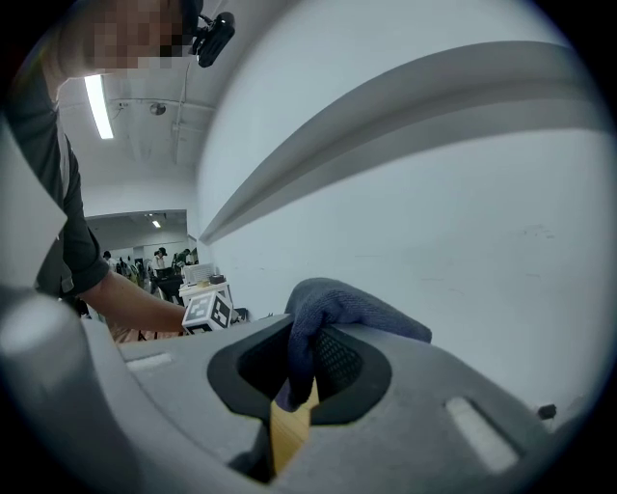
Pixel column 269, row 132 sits 49.3 cm from the camera.
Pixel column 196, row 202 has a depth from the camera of 233.7 cm.
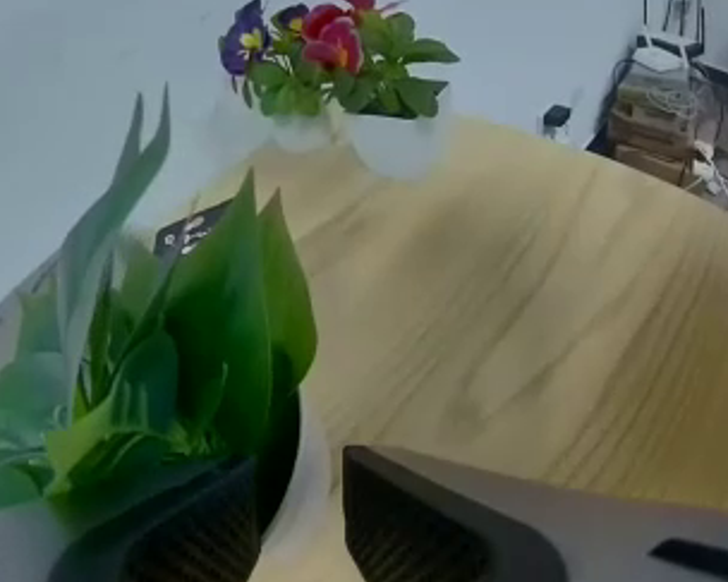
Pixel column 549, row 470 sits 17.7 cm from the camera.
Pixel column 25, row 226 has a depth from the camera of 25.3 cm.
